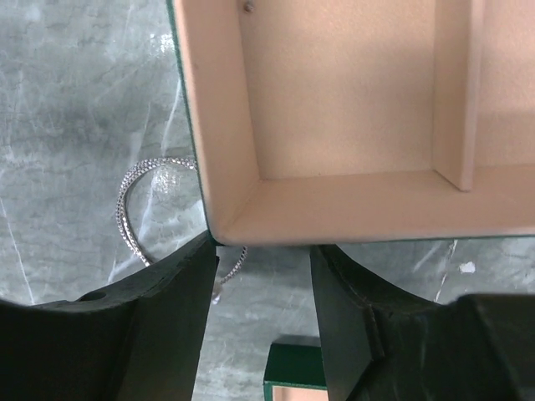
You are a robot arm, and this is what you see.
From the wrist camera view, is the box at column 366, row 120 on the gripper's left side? no
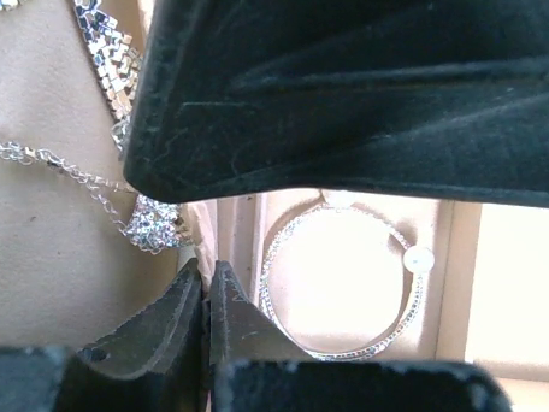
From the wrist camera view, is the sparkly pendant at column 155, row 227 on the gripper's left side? yes
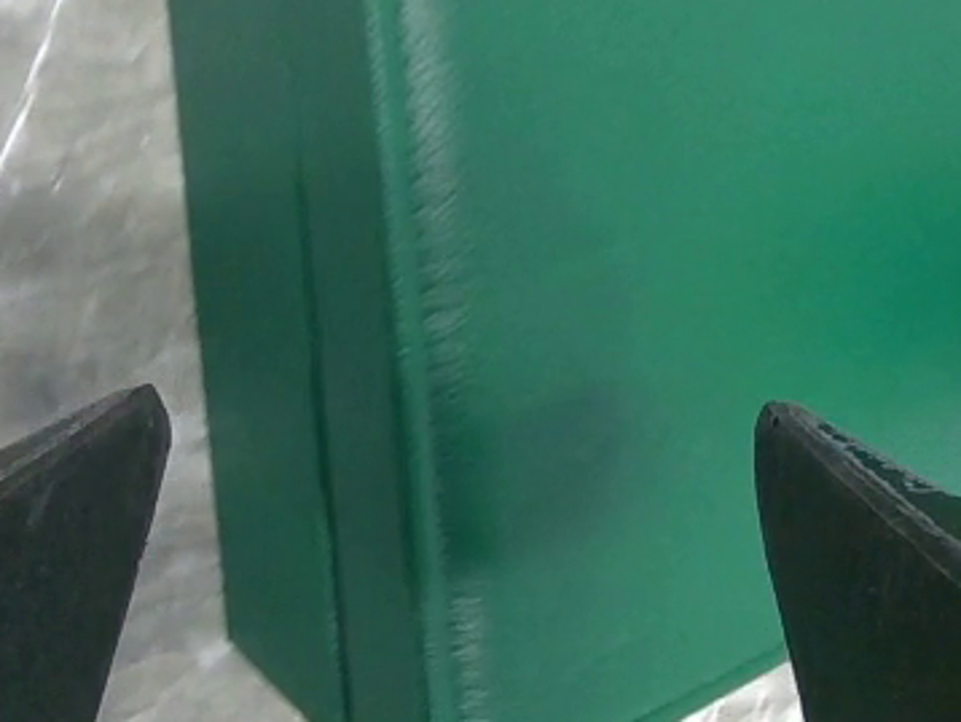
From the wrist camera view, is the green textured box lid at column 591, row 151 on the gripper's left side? no
